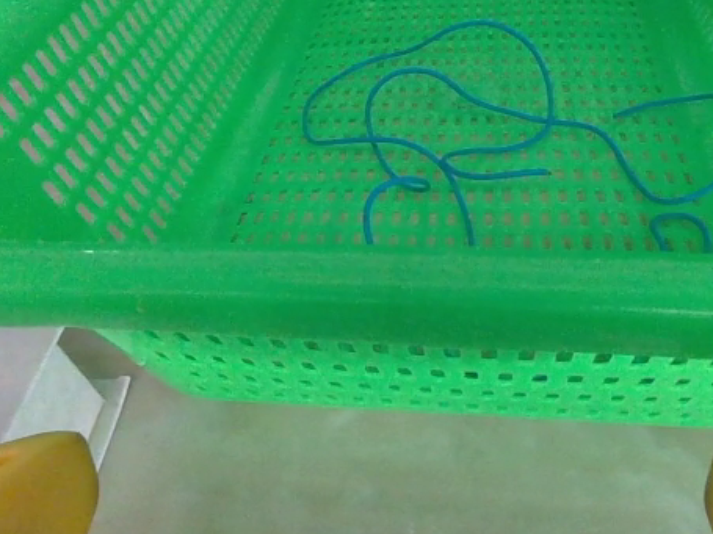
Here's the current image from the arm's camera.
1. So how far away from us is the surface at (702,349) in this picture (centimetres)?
8cm.
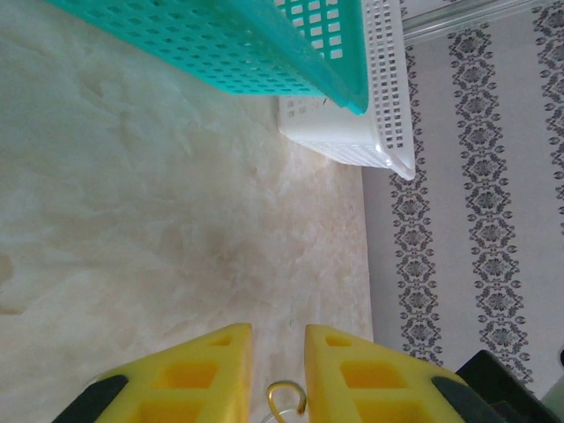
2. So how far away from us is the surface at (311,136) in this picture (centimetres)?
34cm.
